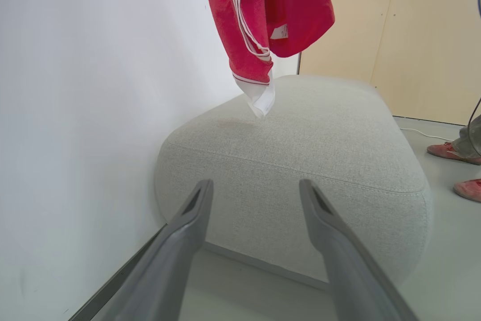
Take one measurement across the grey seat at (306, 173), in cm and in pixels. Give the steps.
True size ≈ 51.7 cm
Edge pixels: (175, 130), (433, 216)
Size in pixels = √((433 − 175)² + (216 − 130)²) = 272 px
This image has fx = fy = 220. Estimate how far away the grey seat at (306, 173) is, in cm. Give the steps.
Depth = focal length × true size / size in pixels = 220 × 51.7 / 272 = 41.8 cm
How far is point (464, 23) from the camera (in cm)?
131.8
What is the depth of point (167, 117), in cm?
54.1
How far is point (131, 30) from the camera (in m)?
0.396
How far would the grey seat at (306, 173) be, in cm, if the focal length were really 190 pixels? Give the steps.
Depth = focal length × true size / size in pixels = 190 × 51.7 / 272 = 36.1 cm
